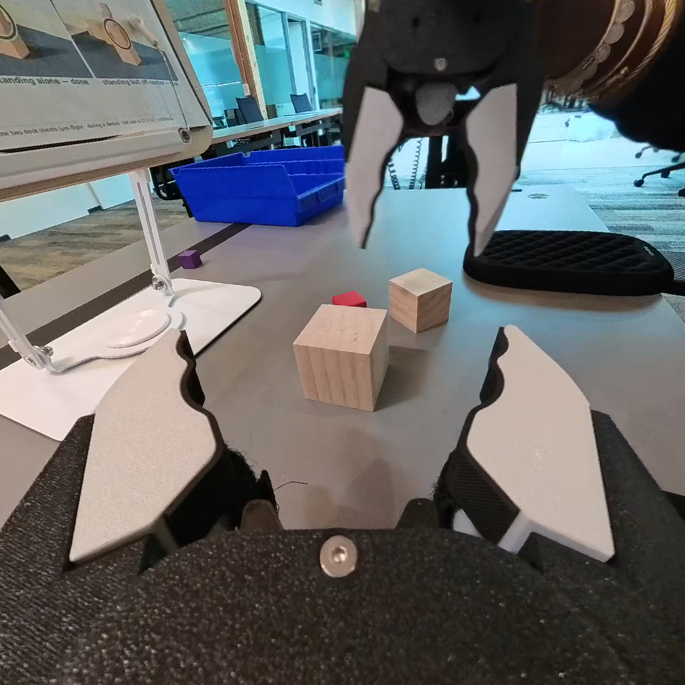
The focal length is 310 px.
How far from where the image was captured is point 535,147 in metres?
4.422

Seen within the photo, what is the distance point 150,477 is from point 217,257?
1.541 feet

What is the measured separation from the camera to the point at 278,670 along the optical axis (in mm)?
40

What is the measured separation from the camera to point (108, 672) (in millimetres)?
40

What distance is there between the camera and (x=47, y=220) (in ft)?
12.060

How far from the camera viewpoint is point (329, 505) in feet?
0.550

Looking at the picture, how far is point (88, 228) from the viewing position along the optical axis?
353.5 cm

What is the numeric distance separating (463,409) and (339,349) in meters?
0.092

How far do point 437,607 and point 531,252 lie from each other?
37.1 centimetres

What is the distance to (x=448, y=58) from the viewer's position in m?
0.164

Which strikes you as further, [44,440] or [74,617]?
[44,440]

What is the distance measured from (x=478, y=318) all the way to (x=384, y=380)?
0.381 ft

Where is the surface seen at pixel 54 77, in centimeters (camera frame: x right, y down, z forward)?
(-19.3, -17.8, 20.7)

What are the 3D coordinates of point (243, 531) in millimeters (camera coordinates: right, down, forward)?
(-18, 34, 57)

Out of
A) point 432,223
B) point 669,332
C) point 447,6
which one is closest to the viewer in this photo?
point 447,6

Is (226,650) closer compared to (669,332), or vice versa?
(226,650)

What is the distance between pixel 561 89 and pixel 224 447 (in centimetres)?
34.0

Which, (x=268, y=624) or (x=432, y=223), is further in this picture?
(x=432, y=223)

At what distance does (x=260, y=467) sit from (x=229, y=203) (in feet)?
1.809

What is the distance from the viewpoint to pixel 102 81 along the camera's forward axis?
232mm

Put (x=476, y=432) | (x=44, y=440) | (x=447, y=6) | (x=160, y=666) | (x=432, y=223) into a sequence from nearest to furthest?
(x=160, y=666) < (x=476, y=432) < (x=447, y=6) < (x=44, y=440) < (x=432, y=223)

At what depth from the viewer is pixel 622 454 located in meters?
0.070

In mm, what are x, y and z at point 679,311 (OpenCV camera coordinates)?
(1452, -133, 1364)
